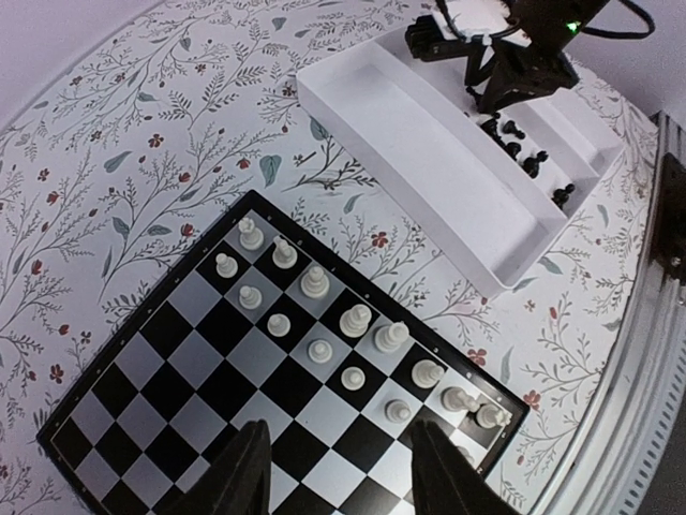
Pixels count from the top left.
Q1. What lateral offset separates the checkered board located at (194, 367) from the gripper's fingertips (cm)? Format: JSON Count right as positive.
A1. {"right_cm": -10.2}

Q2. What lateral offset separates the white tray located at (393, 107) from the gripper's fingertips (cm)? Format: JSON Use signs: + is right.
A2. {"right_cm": 5.2}

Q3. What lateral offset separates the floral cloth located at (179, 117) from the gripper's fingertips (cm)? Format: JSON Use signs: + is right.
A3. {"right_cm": -16.3}

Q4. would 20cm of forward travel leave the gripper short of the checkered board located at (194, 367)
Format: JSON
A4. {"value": false}

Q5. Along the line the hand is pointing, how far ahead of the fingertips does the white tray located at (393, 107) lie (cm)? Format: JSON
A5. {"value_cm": 31.0}

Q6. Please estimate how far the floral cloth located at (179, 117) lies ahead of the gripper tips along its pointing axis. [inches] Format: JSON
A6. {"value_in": 11.5}

